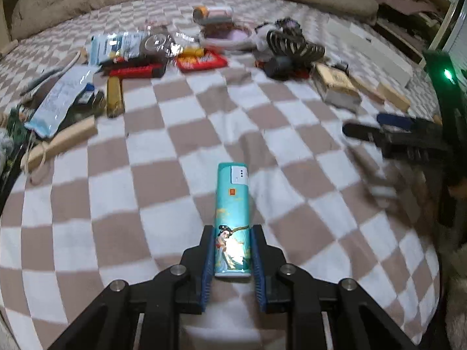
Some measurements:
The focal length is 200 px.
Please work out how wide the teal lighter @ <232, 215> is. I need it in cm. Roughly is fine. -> ~2 centimeters
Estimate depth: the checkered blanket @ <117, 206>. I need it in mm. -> ~127 millimeters
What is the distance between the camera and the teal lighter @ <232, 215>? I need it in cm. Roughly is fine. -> ~12 centimeters
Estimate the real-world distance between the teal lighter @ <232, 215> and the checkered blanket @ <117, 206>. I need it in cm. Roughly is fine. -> ~8 centimeters
